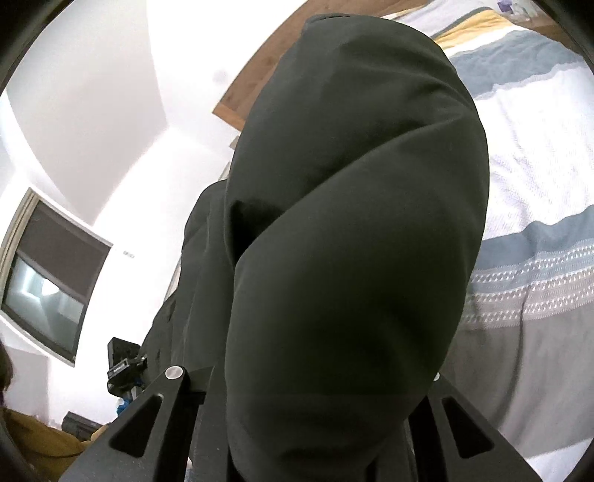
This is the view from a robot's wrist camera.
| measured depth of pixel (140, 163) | 1351 millimetres |
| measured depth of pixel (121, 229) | 1220 millimetres |
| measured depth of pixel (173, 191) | 1544 millimetres |
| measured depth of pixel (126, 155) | 1233 millimetres |
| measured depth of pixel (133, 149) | 1284 millimetres |
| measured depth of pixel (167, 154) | 1521 millimetres |
